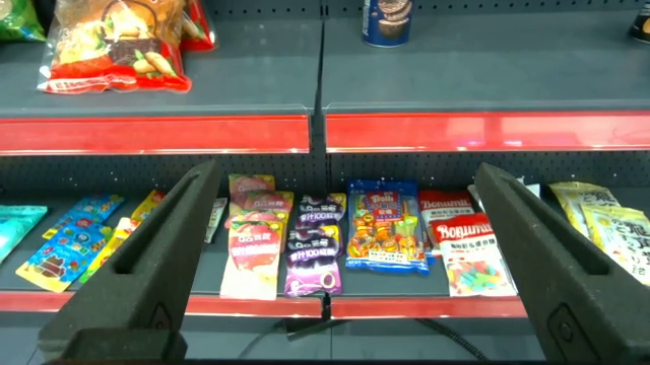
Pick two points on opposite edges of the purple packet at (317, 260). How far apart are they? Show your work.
Real size ≈ 9.5 cm
Edge pixels: (288, 261), (335, 260)
Apparent size = √((335 - 288)² + (261 - 260)²) = 47 px
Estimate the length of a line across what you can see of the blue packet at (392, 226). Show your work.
Real size ≈ 14.8 cm
Edge pixels: (349, 225), (420, 227)
Apparent size = √((420 - 349)² + (227 - 225)²) = 71 px
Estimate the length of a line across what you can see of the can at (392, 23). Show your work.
Real size ≈ 6.3 cm
Edge pixels: (363, 23), (410, 23)
Apparent size = 410 - 363 = 47 px
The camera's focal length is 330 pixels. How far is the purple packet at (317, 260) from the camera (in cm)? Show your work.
Distance = focal length × real size / apparent size = 330 × 9.5 / 47 = 66.7 cm
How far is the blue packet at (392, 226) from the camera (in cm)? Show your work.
Distance = focal length × real size / apparent size = 330 × 14.8 / 71 = 68.8 cm
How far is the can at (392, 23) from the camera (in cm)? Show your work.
Distance = focal length × real size / apparent size = 330 × 6.3 / 47 = 44.2 cm
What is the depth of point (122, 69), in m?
0.384
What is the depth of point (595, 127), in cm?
34.0
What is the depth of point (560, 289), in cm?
8.8
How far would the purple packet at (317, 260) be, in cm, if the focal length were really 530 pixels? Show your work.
Distance = focal length × real size / apparent size = 530 × 9.5 / 47 = 107.1 cm
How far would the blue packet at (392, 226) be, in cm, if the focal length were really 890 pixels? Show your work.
Distance = focal length × real size / apparent size = 890 × 14.8 / 71 = 185.5 cm
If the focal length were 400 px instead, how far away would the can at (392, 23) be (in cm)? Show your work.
Distance = focal length × real size / apparent size = 400 × 6.3 / 47 = 53.6 cm
